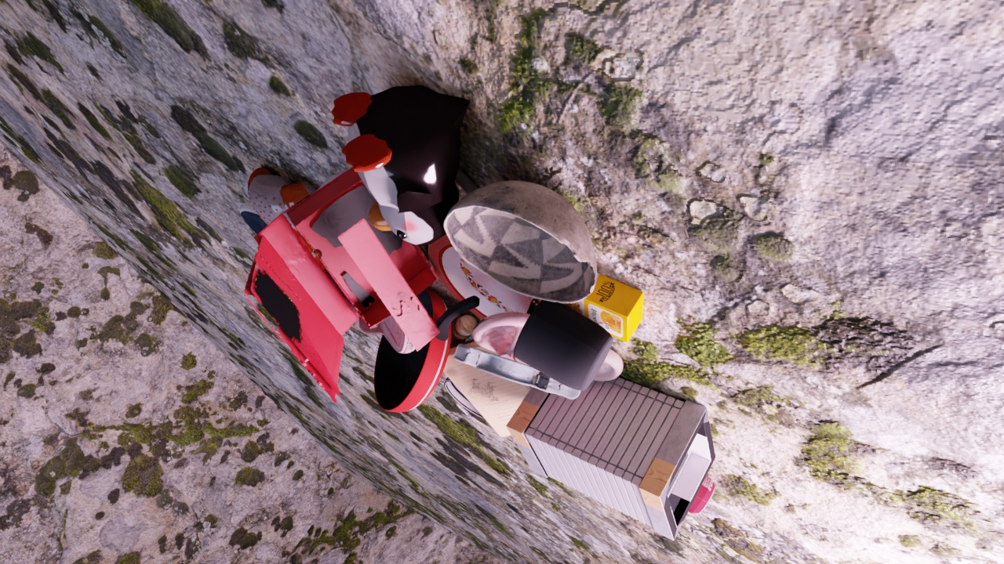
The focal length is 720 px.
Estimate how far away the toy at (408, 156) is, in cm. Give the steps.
Opposite edges: (413, 85), (413, 244)
Real span across the view ~ 18.0 cm
Span in pixels = 244 - 85 = 159 px
Depth = focal length * real span / span in pixels = 720 * 18.0 / 159 = 81.5 cm
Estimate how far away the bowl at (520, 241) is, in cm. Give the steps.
Opposite edges: (454, 205), (593, 290)
Real span across the view ~ 18.1 cm
Span in pixels = sqrt((593 - 454)**2 + (290 - 205)**2) = 163 px
Depth = focal length * real span / span in pixels = 720 * 18.1 / 163 = 80.0 cm
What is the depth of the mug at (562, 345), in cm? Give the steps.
Opposite edges: (525, 322), (601, 365)
Real span across the view ~ 10.8 cm
Span in pixels = sqrt((601 - 525)**2 + (365 - 322)**2) = 87 px
Depth = focal length * real span / span in pixels = 720 * 10.8 / 87 = 89.4 cm
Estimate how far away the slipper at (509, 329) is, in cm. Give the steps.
Opposite edges: (475, 327), (623, 364)
Real span across the view ~ 20.9 cm
Span in pixels = sqrt((623 - 475)**2 + (364 - 327)**2) = 153 px
Depth = focal length * real span / span in pixels = 720 * 20.9 / 153 = 98.4 cm
